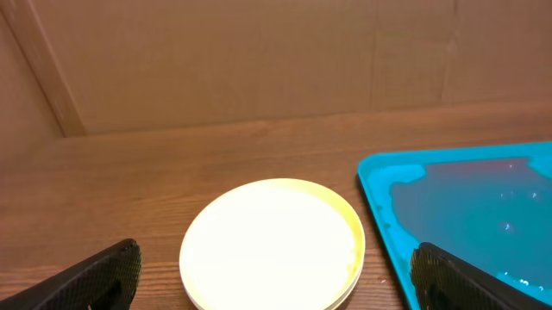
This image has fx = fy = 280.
Judging by depth only, is the spot at x=148, y=158 nearer to the viewer than the spot at x=524, y=174? Answer yes or no.

no

I need to know which is nearer the camera, the spot at x=346, y=85 or the spot at x=493, y=142.

the spot at x=493, y=142

Estimate how far from the lens the spot at x=228, y=150 is.

approx. 51.1 cm

Is distance camera to the spot at x=11, y=168 smaller than 30 cm? Answer yes or no.

no

